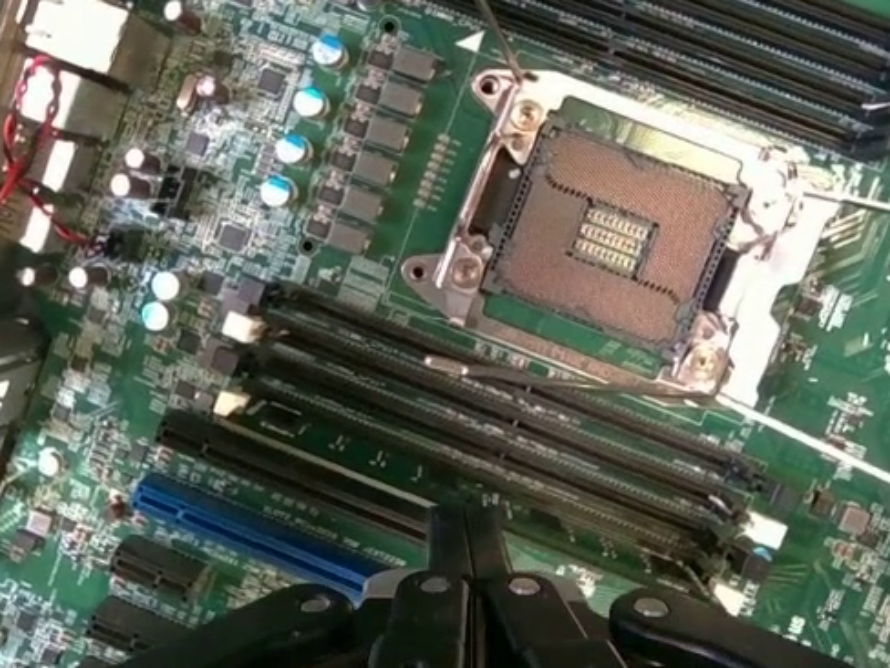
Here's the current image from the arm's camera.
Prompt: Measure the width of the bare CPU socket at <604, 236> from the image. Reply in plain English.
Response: Edge to edge, the bare CPU socket at <604, 236> spans 5.8 cm.

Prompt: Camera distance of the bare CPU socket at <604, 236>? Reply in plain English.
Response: Seen from the camera, the bare CPU socket at <604, 236> lies at a depth of 20.3 cm.

